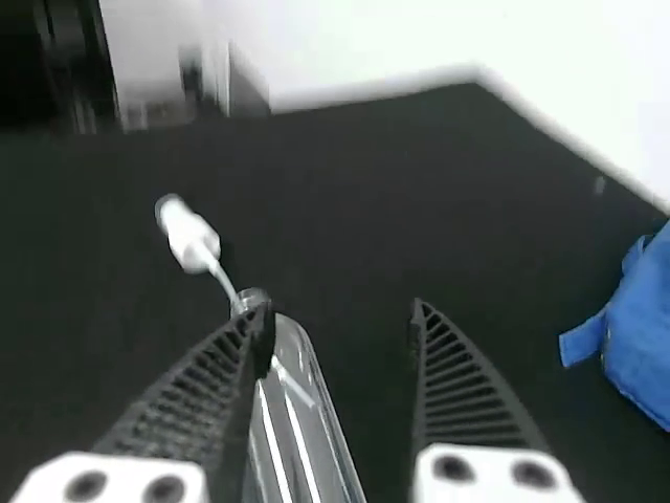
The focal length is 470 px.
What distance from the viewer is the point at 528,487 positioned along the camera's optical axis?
0.246 feet

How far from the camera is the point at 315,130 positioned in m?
0.38

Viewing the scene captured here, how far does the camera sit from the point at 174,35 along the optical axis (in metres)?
1.48

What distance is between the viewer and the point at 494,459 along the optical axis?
7.9cm

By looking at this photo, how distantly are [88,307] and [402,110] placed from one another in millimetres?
295

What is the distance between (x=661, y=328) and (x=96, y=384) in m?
0.26

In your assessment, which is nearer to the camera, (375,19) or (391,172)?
(391,172)

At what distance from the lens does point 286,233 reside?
0.30m

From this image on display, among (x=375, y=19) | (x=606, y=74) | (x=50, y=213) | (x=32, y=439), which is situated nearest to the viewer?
(x=32, y=439)

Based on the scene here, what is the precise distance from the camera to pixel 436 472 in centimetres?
7.8

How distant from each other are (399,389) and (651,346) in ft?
0.38

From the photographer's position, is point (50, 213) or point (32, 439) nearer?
point (32, 439)

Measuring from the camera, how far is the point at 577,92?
42.6 cm

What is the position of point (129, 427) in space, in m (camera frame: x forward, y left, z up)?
(0.089, 0.037, -0.033)

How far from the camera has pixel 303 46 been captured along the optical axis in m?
0.90

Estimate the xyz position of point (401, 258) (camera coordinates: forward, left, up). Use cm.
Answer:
(29.2, -4.5, -0.7)

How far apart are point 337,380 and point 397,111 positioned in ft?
0.87
